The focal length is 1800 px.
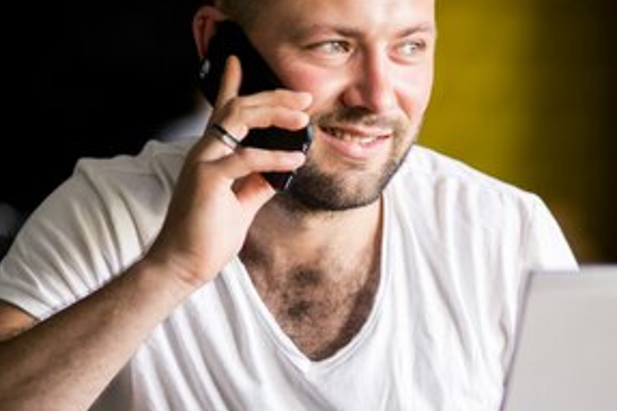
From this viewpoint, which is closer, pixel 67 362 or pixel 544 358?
pixel 544 358

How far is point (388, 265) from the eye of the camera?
223 cm

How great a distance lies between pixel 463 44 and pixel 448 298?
837 centimetres

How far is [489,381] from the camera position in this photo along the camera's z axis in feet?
7.20

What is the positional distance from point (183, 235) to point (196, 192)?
5 cm

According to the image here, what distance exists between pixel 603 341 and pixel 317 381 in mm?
691

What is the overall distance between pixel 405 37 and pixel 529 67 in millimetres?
8513

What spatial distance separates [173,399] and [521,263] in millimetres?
483

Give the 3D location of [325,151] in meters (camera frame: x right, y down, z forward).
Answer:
(0.02, -0.06, 2.14)

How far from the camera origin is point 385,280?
86.9 inches

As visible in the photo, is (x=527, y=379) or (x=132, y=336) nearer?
(x=527, y=379)

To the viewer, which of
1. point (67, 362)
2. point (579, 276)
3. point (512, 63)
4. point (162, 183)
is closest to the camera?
point (579, 276)

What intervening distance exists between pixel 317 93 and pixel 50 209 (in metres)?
0.35

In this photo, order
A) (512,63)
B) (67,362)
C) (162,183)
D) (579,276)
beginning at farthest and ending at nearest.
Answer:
(512,63), (162,183), (67,362), (579,276)

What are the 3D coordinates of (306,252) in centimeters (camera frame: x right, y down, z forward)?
(0, 6, 224)

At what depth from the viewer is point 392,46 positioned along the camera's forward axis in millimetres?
2149

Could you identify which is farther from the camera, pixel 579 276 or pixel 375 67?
pixel 375 67

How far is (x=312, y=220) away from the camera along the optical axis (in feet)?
7.32

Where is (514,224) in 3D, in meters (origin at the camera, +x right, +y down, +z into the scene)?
(0.27, 0.02, 2.31)

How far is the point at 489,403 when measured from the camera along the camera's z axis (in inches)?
86.4

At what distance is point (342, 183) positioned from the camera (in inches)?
85.1

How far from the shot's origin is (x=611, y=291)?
144 cm

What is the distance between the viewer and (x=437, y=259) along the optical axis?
2.25 m
